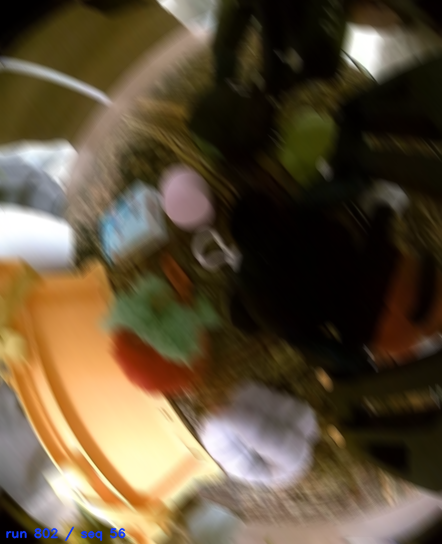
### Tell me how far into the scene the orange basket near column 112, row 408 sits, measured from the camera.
13.5 cm.

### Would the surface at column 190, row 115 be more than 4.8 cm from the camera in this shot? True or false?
True.

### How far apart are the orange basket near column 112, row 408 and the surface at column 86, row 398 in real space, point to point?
2.6 cm.

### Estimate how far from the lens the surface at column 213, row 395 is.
16.2 cm.

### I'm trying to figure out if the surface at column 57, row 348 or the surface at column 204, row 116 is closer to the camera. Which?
The surface at column 204, row 116.

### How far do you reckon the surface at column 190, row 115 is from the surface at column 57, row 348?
20.8 cm.

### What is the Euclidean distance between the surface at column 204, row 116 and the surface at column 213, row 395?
21.1 cm.

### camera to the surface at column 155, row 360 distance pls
10.9 cm.

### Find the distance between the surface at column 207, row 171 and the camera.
16.0 cm.

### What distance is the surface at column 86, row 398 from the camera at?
12.1 cm.

